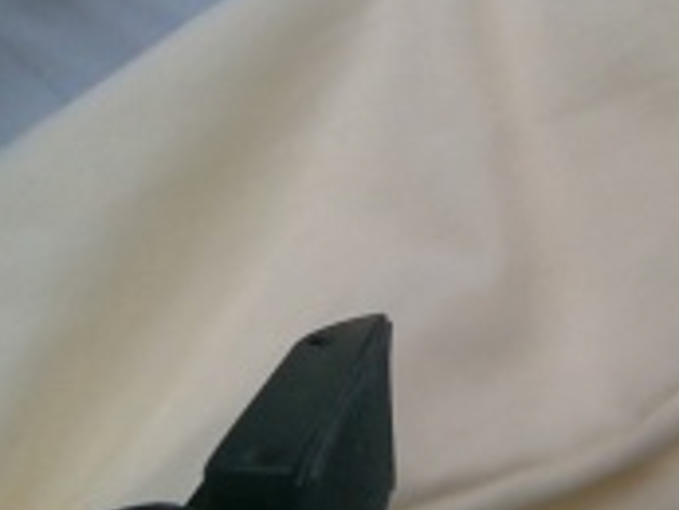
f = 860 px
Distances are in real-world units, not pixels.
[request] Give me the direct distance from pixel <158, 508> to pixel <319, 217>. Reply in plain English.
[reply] The vector from pixel <158, 508> to pixel <319, 217> has a length of 10.3 centimeters.
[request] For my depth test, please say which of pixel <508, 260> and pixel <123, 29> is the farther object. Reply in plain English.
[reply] Of the pair pixel <508, 260> and pixel <123, 29>, the one farther out is pixel <123, 29>.
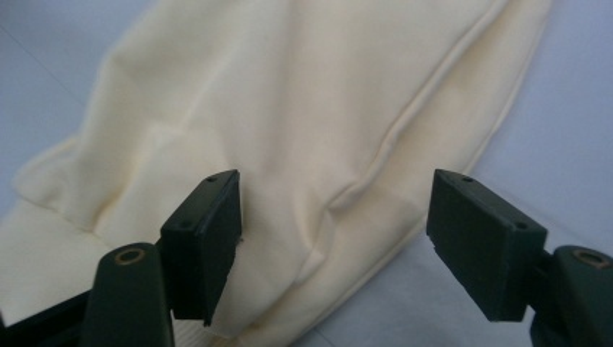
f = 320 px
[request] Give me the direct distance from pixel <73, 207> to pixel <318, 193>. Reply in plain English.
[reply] The vector from pixel <73, 207> to pixel <318, 193> has a length of 11.8 centimeters.
